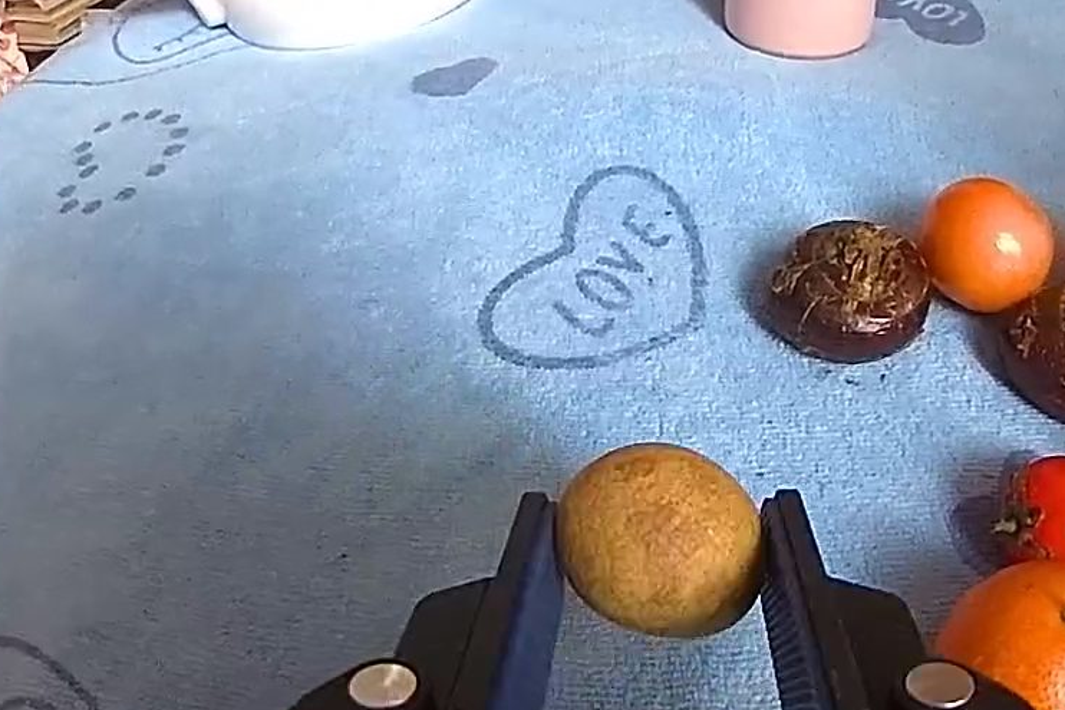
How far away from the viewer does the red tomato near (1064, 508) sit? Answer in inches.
6.2

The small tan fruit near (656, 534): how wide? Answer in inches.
1.0

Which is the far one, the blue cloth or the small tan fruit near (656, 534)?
blue cloth

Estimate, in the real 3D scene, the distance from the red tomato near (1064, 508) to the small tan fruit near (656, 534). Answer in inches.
3.8

